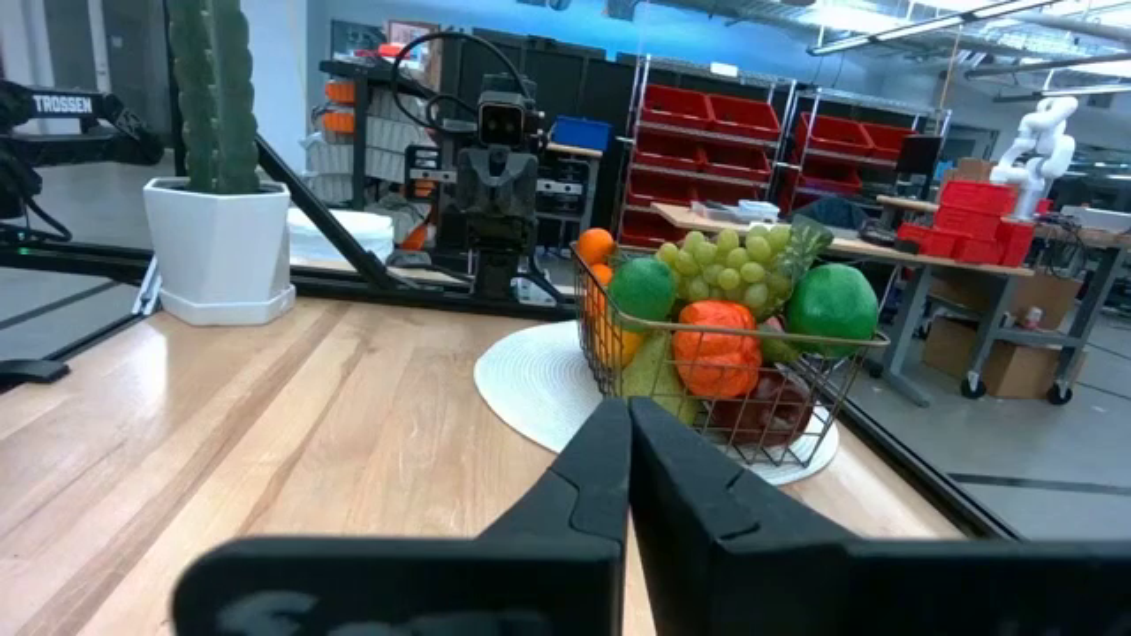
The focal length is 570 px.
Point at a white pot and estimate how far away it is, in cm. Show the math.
Pixel: (221, 248)
Opposite edges: (219, 196), (219, 324)
Span in the image = 324 - 196 = 128 px
Physical span ≈ 13.3 cm
Depth = focal length · physical span / span in the image = 570 · 13.3 / 128 = 59.2 cm
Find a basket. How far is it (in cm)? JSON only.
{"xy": [767, 424], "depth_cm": 46.1}
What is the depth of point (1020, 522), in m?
1.999
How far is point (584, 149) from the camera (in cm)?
425.7
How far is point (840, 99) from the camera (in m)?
4.740
